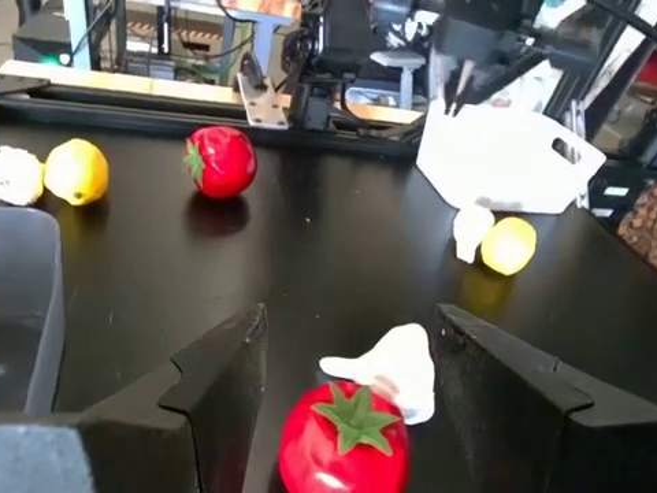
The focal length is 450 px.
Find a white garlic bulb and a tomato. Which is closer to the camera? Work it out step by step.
White garlic bulb: pixel (15, 169), depth ≈ 35.0 cm
Tomato: pixel (344, 449), depth ≈ 19.3 cm
Compare the depths: 19.3 < 35.0
Closer: tomato
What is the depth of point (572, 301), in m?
0.419
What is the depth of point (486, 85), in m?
0.390
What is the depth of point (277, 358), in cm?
29.9
